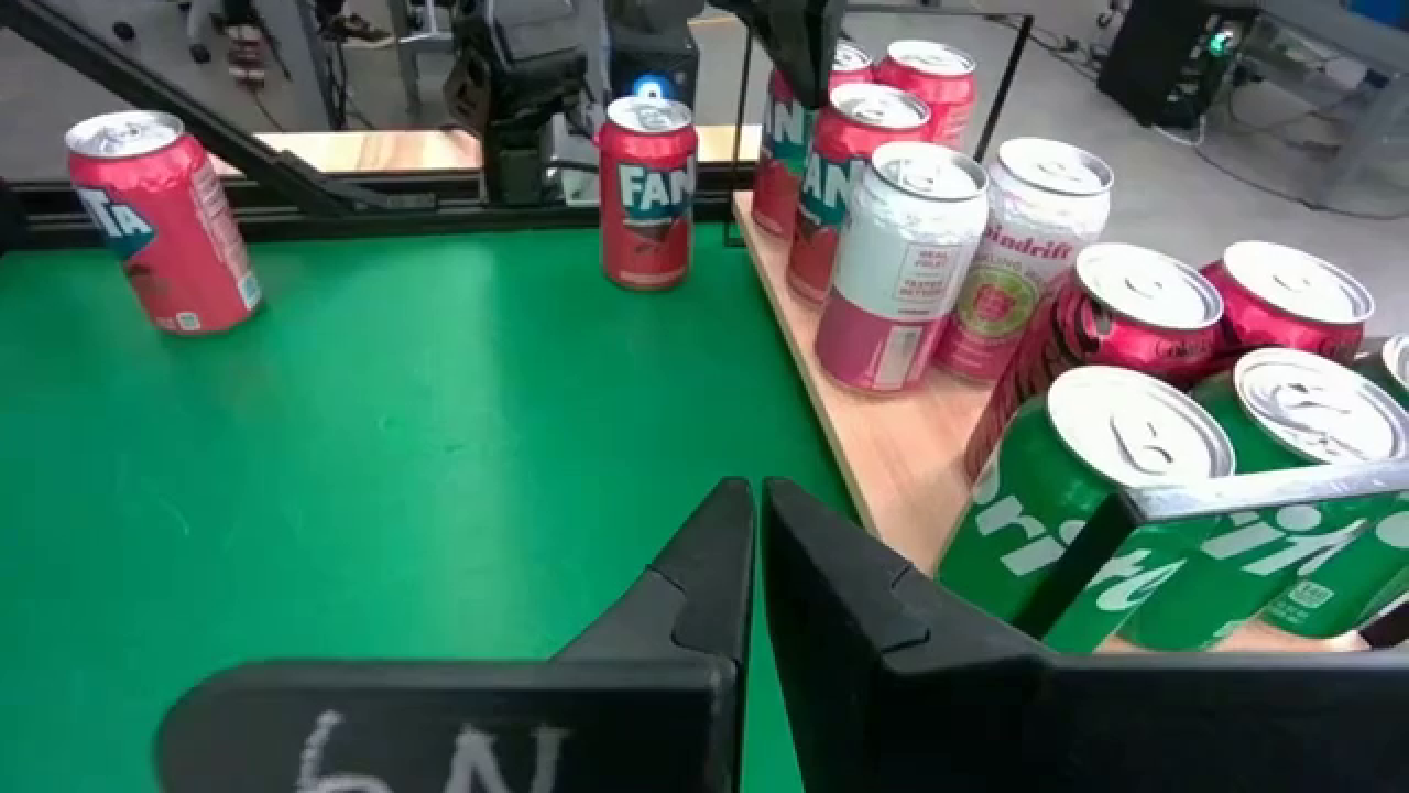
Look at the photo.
Operator: What gripper opening do I need for the red cola can at column 648, row 144? No need to be exact.
Robot: 2 inches.
Operator: Give the true size of the red cola can at column 648, row 144 along its longest axis. No need to be exact.
Robot: 5 inches.
Operator: For this image, determine the depth of the red cola can at column 648, row 144. No need to be exact.
Robot: 17 inches.
